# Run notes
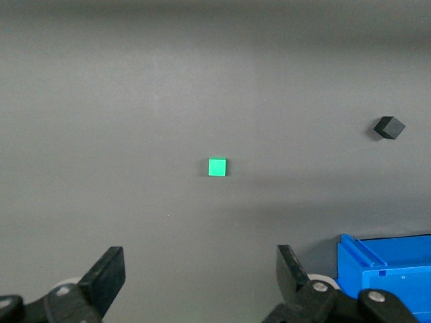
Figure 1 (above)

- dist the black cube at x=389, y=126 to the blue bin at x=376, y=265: 28.7 cm
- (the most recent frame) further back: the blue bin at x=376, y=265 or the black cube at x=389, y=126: The black cube
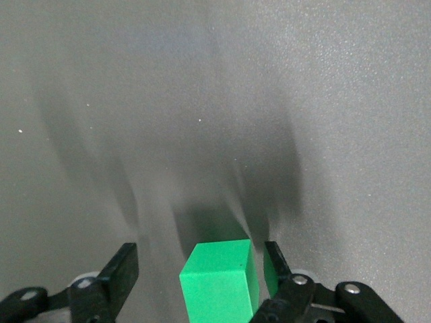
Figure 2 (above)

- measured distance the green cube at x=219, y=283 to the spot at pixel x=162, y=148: 7.8 cm
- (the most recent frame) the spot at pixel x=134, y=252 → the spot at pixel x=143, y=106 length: 8.4 cm
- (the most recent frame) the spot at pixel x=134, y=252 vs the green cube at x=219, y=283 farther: The spot at pixel x=134, y=252
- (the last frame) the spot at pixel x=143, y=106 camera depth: 14.8 cm
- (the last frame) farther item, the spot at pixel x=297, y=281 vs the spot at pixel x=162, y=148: The spot at pixel x=162, y=148
